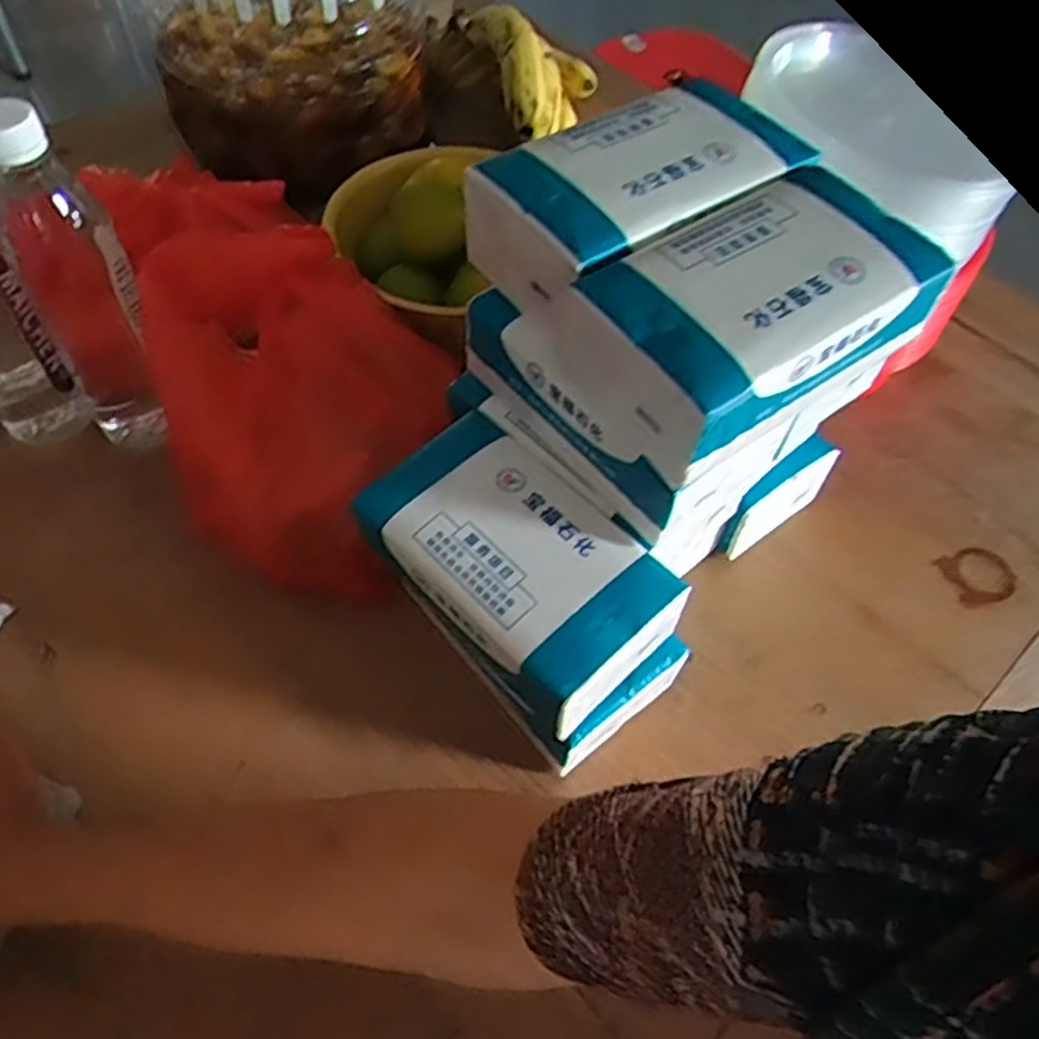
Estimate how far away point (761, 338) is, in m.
0.356
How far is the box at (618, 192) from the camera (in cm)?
42.3
